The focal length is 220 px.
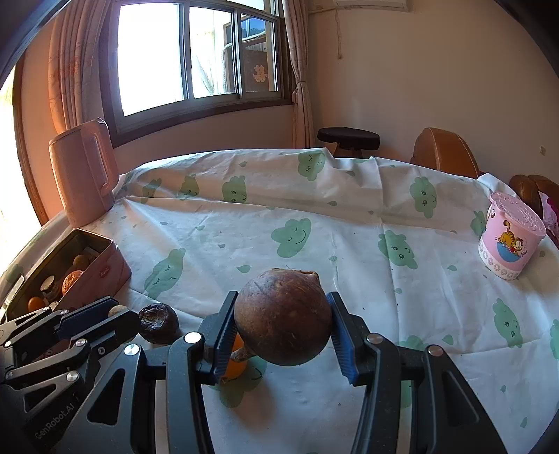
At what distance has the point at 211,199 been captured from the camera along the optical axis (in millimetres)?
337

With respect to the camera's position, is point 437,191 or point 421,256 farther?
point 437,191

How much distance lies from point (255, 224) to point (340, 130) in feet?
6.624

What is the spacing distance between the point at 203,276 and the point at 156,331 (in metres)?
0.081

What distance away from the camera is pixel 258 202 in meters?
0.313

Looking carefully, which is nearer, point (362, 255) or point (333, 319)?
point (333, 319)

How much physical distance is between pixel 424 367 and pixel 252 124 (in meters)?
1.920

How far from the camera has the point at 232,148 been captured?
155.0cm

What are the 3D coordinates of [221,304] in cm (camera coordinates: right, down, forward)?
(-5.3, 5.6, 17.8)

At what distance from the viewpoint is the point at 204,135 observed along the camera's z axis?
1295 millimetres

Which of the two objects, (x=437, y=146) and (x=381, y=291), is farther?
(x=437, y=146)

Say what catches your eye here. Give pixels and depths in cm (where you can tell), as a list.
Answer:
- large round brown fruit [283,316]: 8.2 cm
- pink lidded cup [508,241]

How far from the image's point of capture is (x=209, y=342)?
7.5 centimetres

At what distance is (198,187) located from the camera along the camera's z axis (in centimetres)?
33.9

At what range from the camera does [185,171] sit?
1.147ft

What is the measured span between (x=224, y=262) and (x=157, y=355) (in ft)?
0.511

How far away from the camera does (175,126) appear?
1084 millimetres

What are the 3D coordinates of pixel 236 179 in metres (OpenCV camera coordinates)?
(-0.072, -0.096, 0.322)
